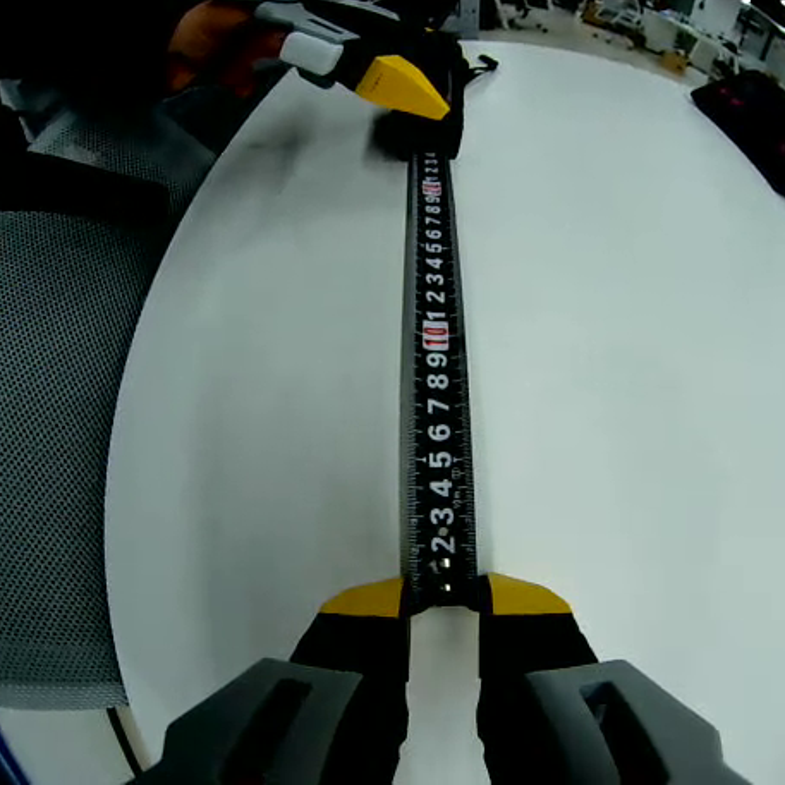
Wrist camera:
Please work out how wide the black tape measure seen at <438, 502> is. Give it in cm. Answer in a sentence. The width of the black tape measure seen at <438, 502> is 2.4 cm.
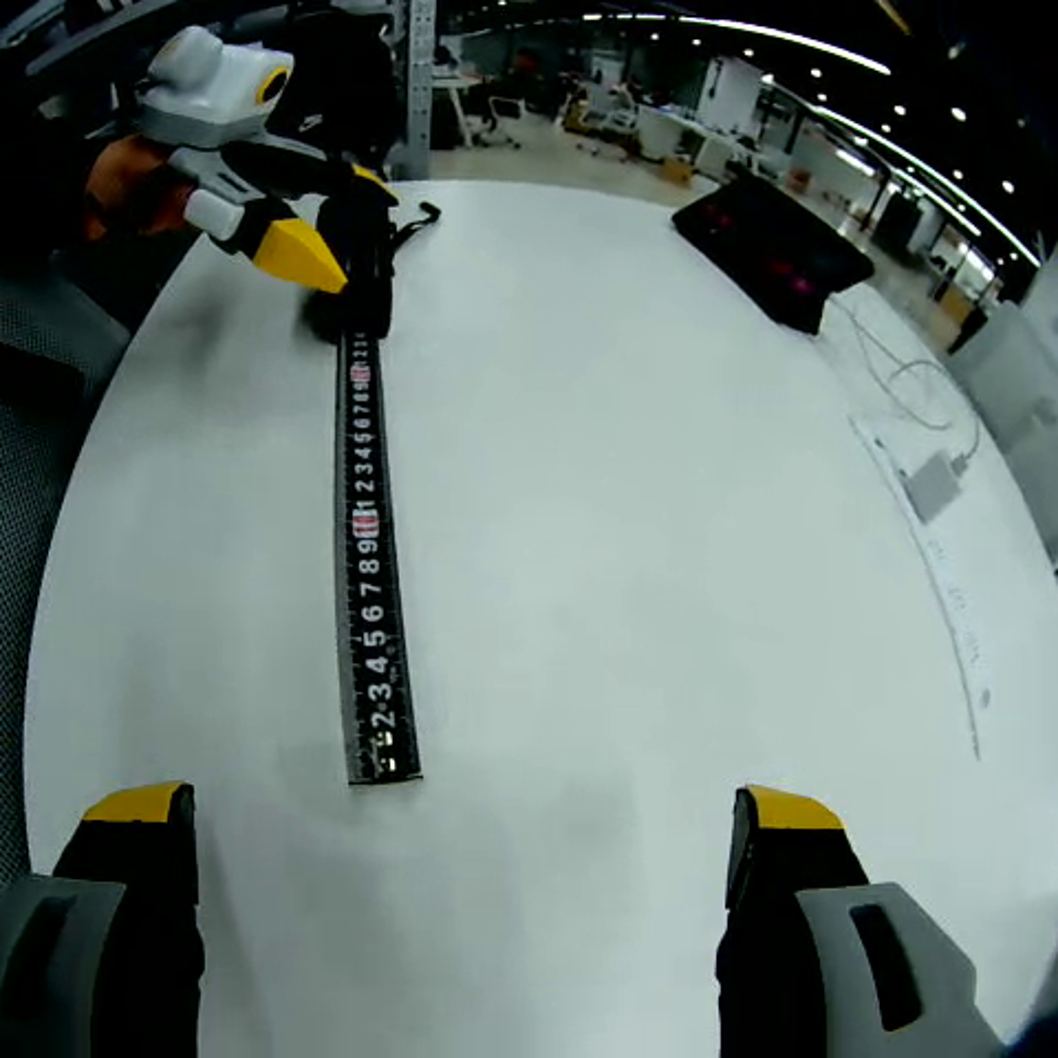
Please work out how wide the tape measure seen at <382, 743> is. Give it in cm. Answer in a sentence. The width of the tape measure seen at <382, 743> is 2.3 cm.
